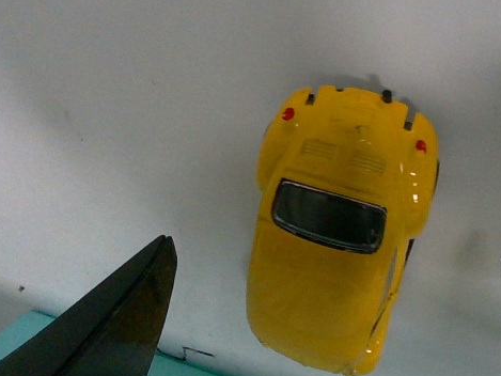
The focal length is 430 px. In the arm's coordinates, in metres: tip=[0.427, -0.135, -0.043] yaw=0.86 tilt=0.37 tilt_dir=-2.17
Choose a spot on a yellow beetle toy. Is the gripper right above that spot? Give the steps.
Yellow beetle toy: pixel (337, 251)
Spot straight below the gripper: (339, 238)
Gap right in the picture ≈ 0.001 m
Gap up in the picture ≈ 0.002 m
Picture right, in the arm's axes = (cos(yaw), sin(yaw)) = (cos(0.86), sin(0.86)) = (0.652, 0.758)
Picture up, in the arm's axes = (-sin(yaw), cos(yaw)) = (-0.758, 0.652)
Move = gap right * picture right + gap up * picture up = 0.001 * (0.652, 0.758) + 0.002 * (-0.758, 0.652) = (-0.001, 0.002) m
New position = tip + move = (0.427, -0.135) + (-0.001, 0.002) = (0.426, -0.133) m
Length of the move = sqrt((-0.001)^2 + 0.002^2) = 0.002 m
Lined up (within 0.02 m)? 0.002 < 0.02, so yes
